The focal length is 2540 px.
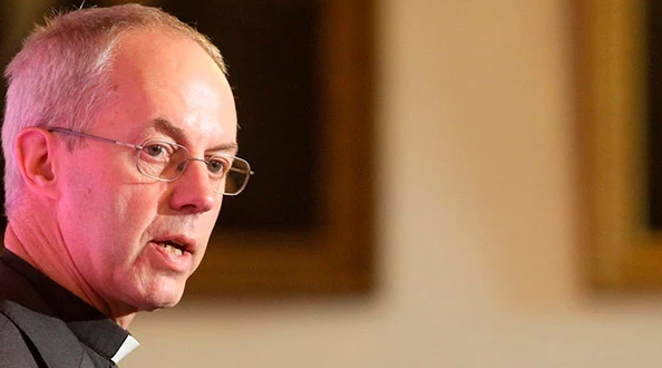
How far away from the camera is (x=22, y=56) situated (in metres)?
5.35

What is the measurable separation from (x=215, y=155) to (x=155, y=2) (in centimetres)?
637

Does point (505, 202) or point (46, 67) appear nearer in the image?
point (46, 67)

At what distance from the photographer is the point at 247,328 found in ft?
38.5

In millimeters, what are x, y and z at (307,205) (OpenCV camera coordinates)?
(-111, 101, 11781)

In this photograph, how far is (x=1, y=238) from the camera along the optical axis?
11327mm

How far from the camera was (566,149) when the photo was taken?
39.8ft

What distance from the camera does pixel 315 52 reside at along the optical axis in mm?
11768

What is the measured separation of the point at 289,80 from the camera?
38.5ft

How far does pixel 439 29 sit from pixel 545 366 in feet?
5.48

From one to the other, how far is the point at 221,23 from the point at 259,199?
0.83 metres

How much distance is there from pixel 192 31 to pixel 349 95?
248 inches

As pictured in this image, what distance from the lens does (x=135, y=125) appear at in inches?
201

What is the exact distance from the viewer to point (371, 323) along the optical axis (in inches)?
465

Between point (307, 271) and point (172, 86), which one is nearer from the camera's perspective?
point (172, 86)

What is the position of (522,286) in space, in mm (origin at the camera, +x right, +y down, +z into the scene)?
(905, 483, 12034)

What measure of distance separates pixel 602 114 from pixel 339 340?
163 centimetres

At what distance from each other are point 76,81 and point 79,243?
33 cm

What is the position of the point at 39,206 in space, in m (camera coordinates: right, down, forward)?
(-0.60, 0.05, 5.20)

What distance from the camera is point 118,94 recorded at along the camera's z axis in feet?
16.7

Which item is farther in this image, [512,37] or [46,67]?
[512,37]
